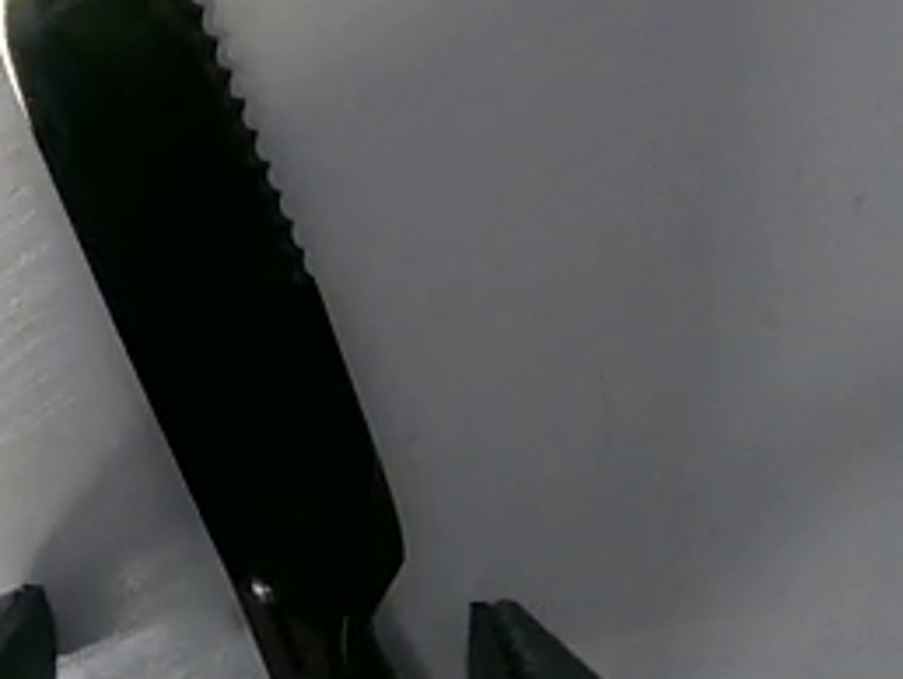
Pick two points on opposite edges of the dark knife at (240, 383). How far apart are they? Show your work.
Physical size ≈ 1.9 cm
Endpoints: (156, 419), (337, 344)
Apparent size = √((337 − 156)² + (419 − 344)²) = 196 px
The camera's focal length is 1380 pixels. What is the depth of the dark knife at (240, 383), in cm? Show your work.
Depth = focal length × physical size / apparent size = 1380 × 1.9 / 196 = 13.4 cm
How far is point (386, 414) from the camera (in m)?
0.138
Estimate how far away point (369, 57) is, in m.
0.123
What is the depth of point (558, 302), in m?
0.132
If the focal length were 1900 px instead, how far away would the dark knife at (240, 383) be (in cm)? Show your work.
Depth = focal length × physical size / apparent size = 1900 × 1.9 / 196 = 18.4 cm
